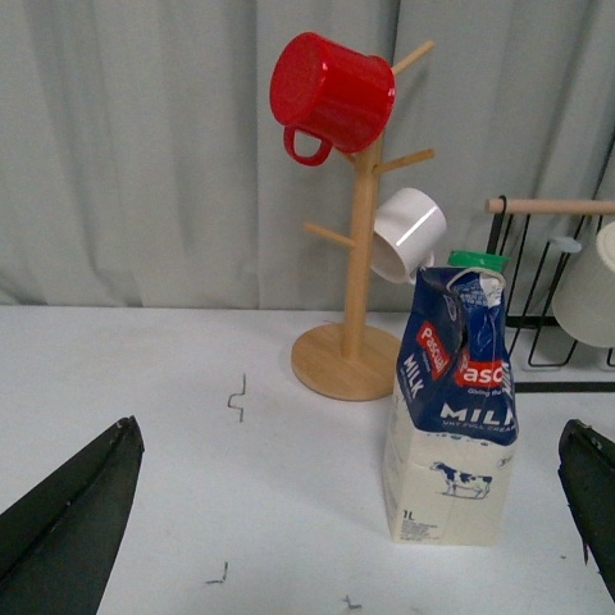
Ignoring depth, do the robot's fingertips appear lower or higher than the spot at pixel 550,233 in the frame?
lower

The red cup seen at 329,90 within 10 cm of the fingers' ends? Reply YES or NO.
NO

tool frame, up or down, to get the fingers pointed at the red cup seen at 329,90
up

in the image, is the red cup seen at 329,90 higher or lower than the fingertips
higher

